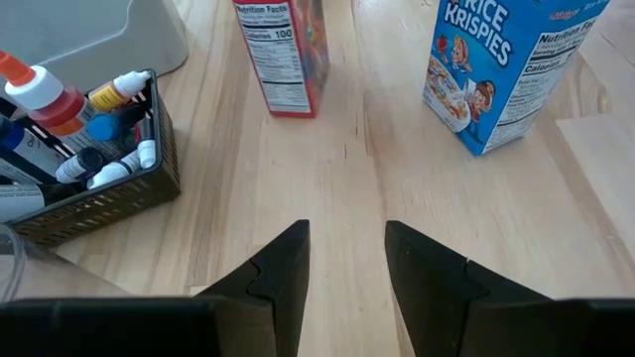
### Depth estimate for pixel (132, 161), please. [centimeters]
23.3

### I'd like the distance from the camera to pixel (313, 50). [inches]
9.7

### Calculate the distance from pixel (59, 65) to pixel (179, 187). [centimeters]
18.8

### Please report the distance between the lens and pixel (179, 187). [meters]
0.255

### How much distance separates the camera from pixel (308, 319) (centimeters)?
19.6

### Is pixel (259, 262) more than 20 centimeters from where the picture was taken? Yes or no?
No.

